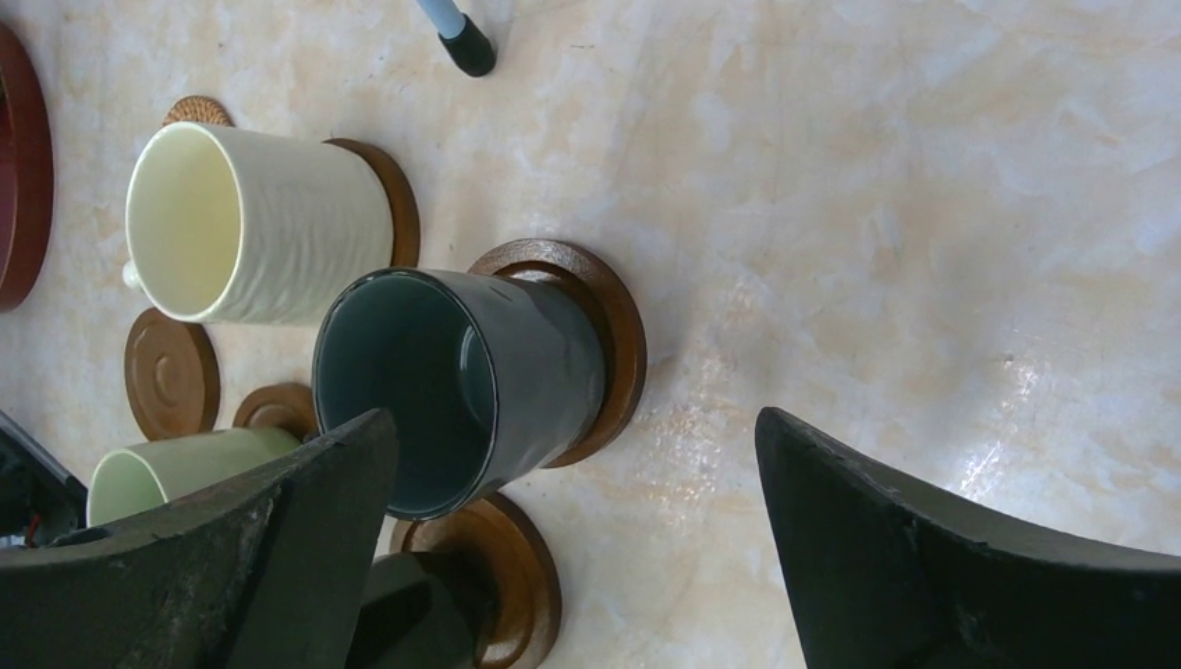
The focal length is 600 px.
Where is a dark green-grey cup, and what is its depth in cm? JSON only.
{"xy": [457, 349], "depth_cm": 28.6}
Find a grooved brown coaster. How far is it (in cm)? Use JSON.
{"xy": [170, 361], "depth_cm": 44.4}
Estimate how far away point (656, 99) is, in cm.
26.1
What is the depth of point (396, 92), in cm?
33.0
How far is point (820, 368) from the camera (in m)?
0.24
